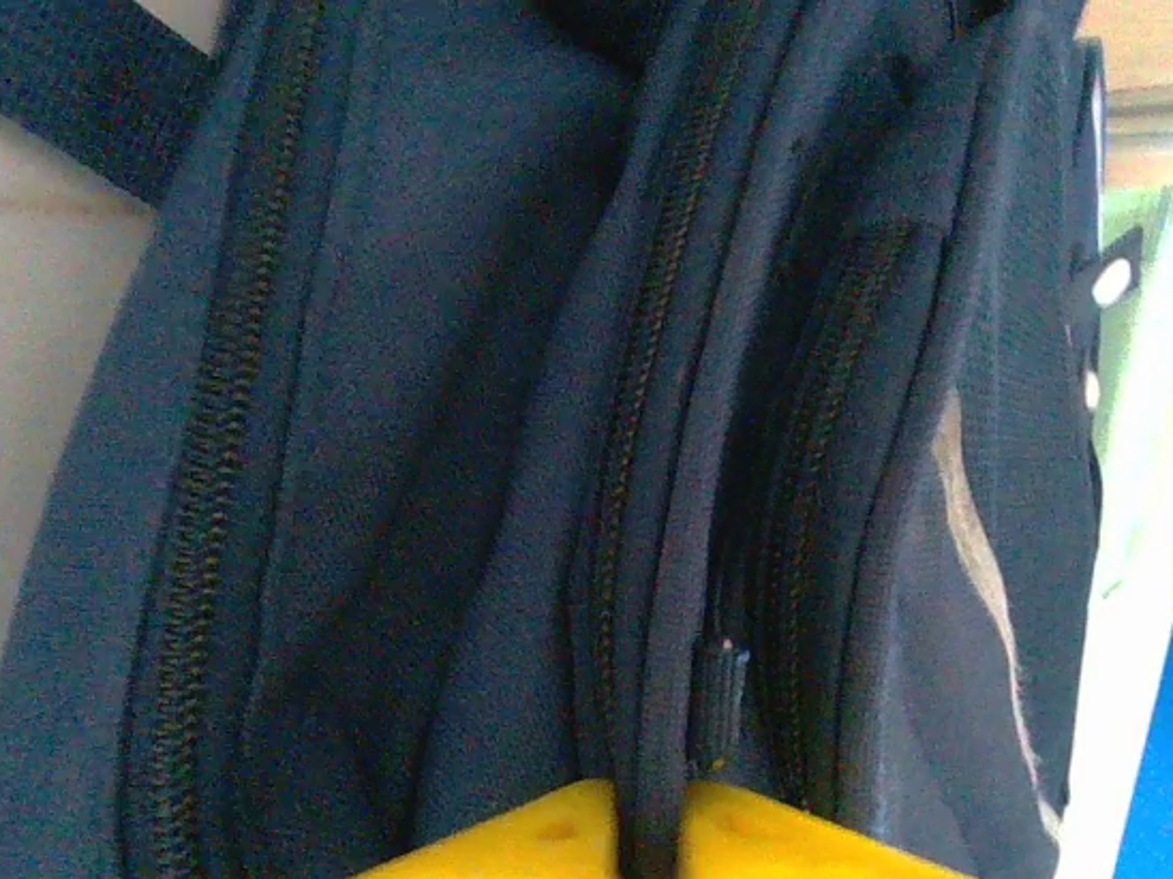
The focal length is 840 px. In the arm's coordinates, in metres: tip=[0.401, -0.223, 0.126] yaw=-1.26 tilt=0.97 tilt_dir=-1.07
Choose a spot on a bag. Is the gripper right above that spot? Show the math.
Bag: at (713, 351)
Spot straight below the gripper: (504, 760)
Gap right in the picture ≈ 0.012 m
Gap up in the picture ≈ 0.051 m
Picture right, in the arm's axes = (cos(yaw), sin(yaw)) = (cos(-1.26), sin(-1.26)) = (0.306, -0.952)
Picture up, in the arm's axes = (-sin(yaw), cos(yaw)) = (0.952, 0.306)
Move = gap right · picture right + gap up · picture up = 0.012 · (0.306, -0.952) + 0.051 · (0.952, 0.306) = (0.052, 0.004) m
New position = tip + move = (0.401, -0.223) + (0.052, 0.004) = (0.453, -0.219) m
Distance to move = √(0.052² + 0.004²) = 0.052 m
Lined up (within 0.02 m)? 0.052 ≥ 0.02, so no
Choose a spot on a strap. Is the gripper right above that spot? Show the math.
Strap: at (95, 75)
Spot straight below the gripper: (504, 760)
Gap right in the picture ≈ -0.002 m
Gap up in the picture ≈ 0.088 m
Picture right, in the arm's axes = (cos(yaw), sin(yaw)) = (cos(-1.26), sin(-1.26)) = (0.306, -0.952)
Picture up, in the arm's axes = (-sin(yaw), cos(yaw)) = (0.952, 0.306)
Move = gap right · picture right + gap up · picture up = -0.002 · (0.306, -0.952) + 0.088 · (0.952, 0.306) = (0.083, 0.029) m
New position = tip + move = (0.401, -0.223) + (0.083, 0.029) = (0.484, -0.194) m
Distance to move = √(0.083² + 0.029²) = 0.088 m
Lined up (within 0.02 m)? 0.088 ≥ 0.02, so no
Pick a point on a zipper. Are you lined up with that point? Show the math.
Zipper: at (257, 219)
Spot straight below the gripper: (504, 760)
Gap right in the picture ≈ 0.000 m
Gap up in the picture ≈ 0.066 m
Picture right, in the arm's axes = (cos(yaw), sin(yaw)) = (cos(-1.26), sin(-1.26)) = (0.306, -0.952)
Picture up, in the arm's axes = (-sin(yaw), cos(yaw)) = (0.952, 0.306)
Move = gap right · picture right + gap up · picture up = 0.000 · (0.306, -0.952) + 0.066 · (0.952, 0.306) = (0.063, 0.020) m
New position = tip + move = (0.401, -0.223) + (0.063, 0.020) = (0.464, -0.203) m
Distance to move = √(0.063² + 0.020²) = 0.066 m
Lined up (within 0.02 m)? 0.066 ≥ 0.02, so no
